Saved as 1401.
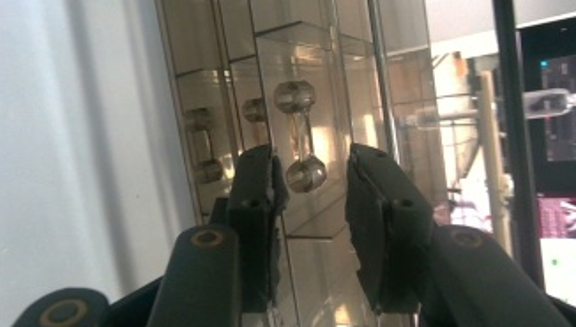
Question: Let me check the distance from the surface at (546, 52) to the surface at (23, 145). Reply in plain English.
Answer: 179.5 cm or so.

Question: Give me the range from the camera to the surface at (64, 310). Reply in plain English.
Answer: The camera is 5.6 cm from the surface at (64, 310).

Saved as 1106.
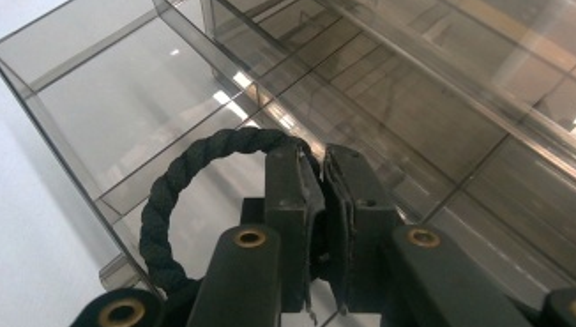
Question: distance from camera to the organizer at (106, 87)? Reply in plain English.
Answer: It's 23.9 cm away.

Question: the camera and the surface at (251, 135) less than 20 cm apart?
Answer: Yes.

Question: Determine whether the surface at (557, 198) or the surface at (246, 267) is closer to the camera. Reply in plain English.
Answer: Looks like the surface at (246, 267).

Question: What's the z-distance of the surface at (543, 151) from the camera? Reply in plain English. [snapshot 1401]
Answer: 162.1 cm, roughly.

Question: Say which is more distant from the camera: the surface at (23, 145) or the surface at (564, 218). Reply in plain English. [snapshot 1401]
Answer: The surface at (564, 218) sits farther back.

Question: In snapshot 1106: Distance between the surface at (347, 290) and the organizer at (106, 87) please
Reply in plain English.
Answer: Straight line: 21.7 cm.

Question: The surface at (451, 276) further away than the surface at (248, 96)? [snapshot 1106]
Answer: No.

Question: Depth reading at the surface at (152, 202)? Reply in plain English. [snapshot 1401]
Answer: 17.9 cm, roughly.

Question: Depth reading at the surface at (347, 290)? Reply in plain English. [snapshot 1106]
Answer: I'd say 7.9 cm.

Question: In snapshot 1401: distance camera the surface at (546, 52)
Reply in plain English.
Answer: Depth: 149.1 cm.

